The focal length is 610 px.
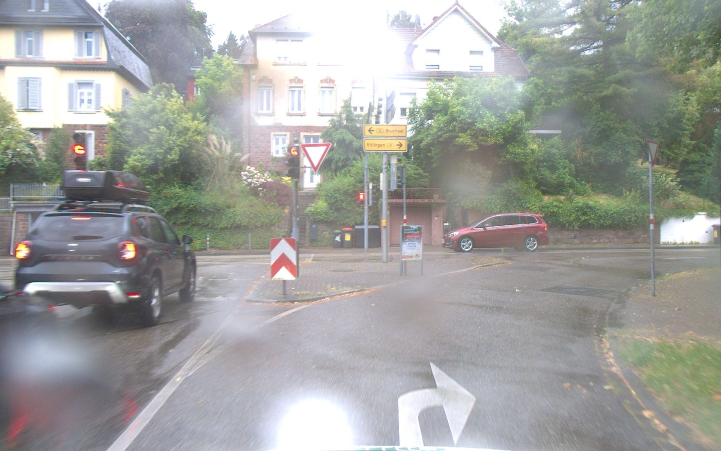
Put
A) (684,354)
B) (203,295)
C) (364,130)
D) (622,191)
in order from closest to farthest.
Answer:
(684,354) → (203,295) → (364,130) → (622,191)

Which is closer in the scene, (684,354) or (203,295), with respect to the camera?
(684,354)

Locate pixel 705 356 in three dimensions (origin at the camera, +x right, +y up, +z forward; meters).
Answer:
(3.14, -1.19, 5.61)

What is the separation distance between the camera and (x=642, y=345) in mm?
6256

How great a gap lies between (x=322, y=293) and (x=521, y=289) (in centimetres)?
417

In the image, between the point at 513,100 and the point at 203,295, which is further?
the point at 513,100

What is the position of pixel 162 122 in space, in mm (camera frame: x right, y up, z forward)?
(-11134, 5161, 33080)

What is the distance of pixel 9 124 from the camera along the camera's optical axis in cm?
3640

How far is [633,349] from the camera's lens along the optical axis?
6.18 metres

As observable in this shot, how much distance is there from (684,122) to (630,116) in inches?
247

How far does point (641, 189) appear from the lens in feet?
119

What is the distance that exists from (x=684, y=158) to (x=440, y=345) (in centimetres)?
4198

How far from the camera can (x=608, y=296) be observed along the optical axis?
464 inches

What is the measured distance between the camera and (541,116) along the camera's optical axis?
40820mm

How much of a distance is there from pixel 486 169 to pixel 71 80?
27.7 m

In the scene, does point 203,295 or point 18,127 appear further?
point 18,127

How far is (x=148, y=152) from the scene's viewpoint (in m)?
32.6

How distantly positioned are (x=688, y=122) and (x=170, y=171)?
36.8 metres

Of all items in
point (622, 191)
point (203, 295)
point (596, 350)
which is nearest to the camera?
point (596, 350)

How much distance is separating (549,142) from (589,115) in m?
6.82

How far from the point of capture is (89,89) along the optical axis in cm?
4057

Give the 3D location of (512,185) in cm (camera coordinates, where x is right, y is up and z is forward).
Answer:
(805, 191, 3337)

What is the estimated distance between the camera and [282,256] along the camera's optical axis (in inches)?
454
